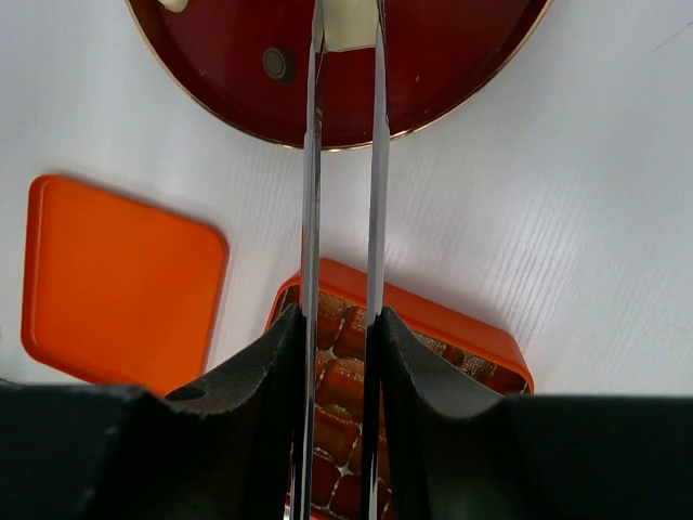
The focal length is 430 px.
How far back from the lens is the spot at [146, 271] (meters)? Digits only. 0.367
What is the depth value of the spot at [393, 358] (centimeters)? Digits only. 9.6
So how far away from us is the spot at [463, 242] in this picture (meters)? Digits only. 0.311
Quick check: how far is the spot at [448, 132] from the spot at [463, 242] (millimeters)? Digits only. 79
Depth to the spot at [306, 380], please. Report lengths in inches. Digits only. 5.1
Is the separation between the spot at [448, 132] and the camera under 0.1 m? no
